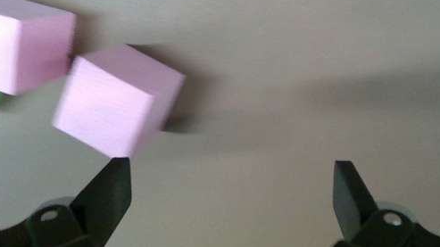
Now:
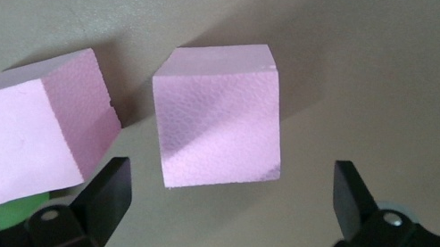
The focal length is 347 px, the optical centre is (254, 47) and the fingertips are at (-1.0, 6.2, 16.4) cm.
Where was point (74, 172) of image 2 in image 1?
[12, 86]
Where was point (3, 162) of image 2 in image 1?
out of view
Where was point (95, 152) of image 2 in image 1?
[35, 81]
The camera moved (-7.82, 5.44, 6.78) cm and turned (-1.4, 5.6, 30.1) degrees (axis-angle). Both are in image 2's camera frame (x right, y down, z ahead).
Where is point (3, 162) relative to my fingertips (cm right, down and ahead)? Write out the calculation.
Match in image 1: out of view, so can't triangulate
Depth ~ 17.4 cm
Right of the camera ~ -12.8 cm
Down from the camera ~ 5.9 cm
From the fingertips = (right, down, depth) - fingertips = (-12.8, 5.9, 17.4) - (-1.0, 6.2, 16.4) = (-11.8, -0.3, 1.0) cm
Between the fingers? no
